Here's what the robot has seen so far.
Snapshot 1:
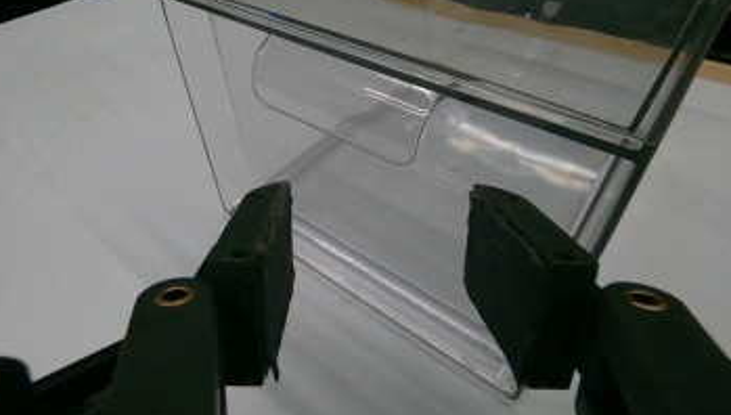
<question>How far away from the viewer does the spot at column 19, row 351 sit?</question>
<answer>Approximately 0.176 meters.</answer>
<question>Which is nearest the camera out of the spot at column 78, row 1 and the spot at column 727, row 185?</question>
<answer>The spot at column 727, row 185.</answer>
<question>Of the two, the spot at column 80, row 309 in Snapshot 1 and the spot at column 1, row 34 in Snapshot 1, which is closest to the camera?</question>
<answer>The spot at column 80, row 309 in Snapshot 1.</answer>
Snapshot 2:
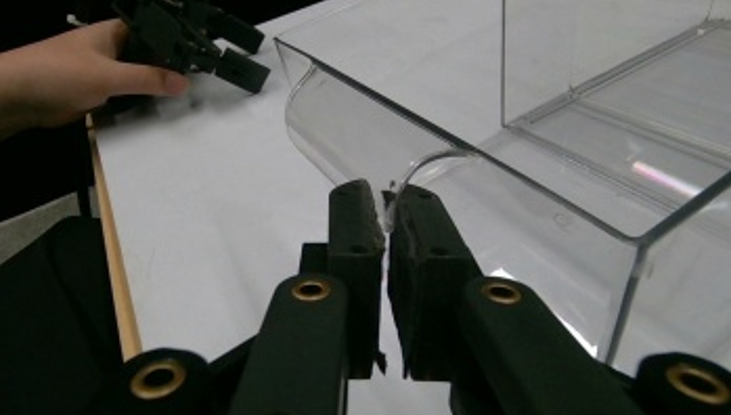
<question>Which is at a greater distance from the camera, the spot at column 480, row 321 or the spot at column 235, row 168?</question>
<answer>The spot at column 235, row 168.</answer>
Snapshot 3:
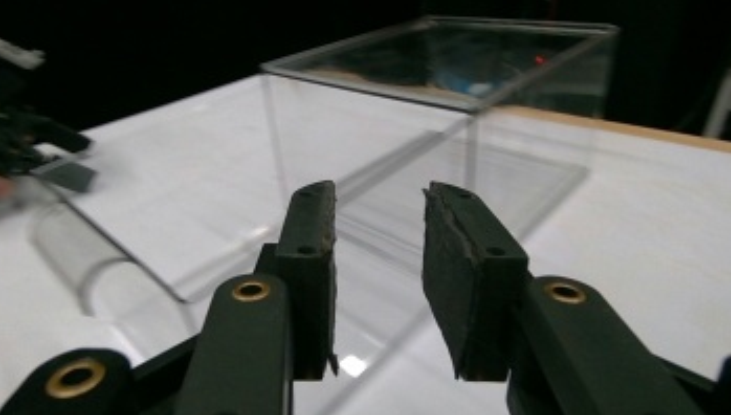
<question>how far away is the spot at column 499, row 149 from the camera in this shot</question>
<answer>Approximately 0.234 meters.</answer>
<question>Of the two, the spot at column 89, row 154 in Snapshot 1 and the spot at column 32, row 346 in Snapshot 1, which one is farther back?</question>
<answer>The spot at column 89, row 154 in Snapshot 1.</answer>
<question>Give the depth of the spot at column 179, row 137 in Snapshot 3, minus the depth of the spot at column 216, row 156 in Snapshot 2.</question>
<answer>0.197 meters.</answer>
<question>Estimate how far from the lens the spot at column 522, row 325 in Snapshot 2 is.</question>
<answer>Approximately 0.066 meters.</answer>
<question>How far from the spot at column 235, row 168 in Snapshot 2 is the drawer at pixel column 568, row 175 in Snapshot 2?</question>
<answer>Approximately 0.197 meters.</answer>
